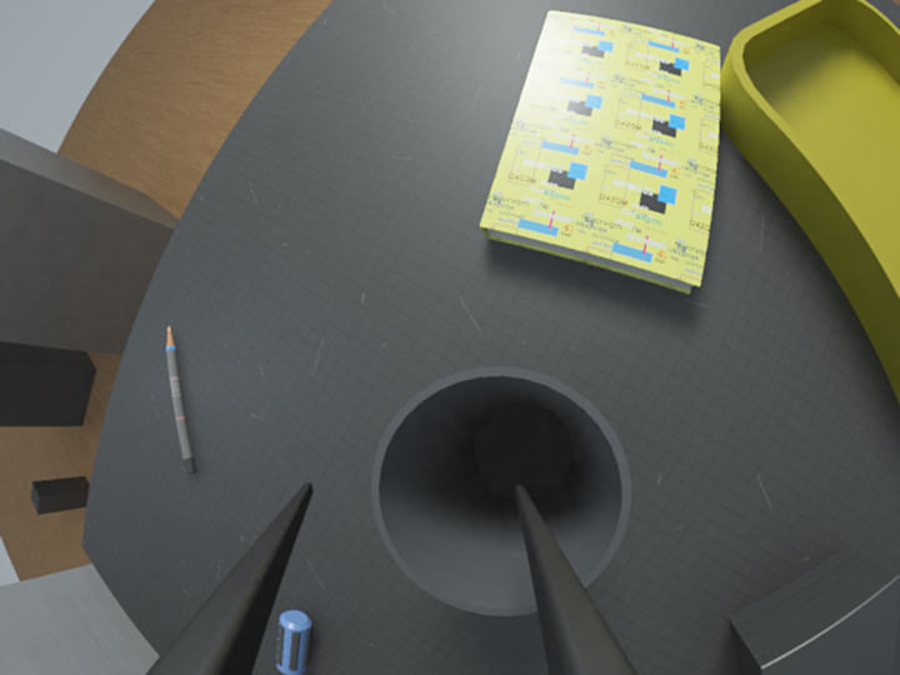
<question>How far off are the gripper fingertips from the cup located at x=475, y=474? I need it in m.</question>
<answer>Approximately 0.110 m.</answer>
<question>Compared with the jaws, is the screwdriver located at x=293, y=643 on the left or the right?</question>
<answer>Left.</answer>
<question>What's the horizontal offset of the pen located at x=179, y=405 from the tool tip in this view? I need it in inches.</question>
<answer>Left 8.2 in.</answer>
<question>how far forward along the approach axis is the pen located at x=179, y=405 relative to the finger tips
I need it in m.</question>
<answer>Approximately 0.164 m.</answer>
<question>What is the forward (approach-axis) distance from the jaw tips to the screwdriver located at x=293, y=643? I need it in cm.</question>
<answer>Approximately 5.2 cm.</answer>
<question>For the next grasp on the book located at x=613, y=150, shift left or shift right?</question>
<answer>Right.</answer>
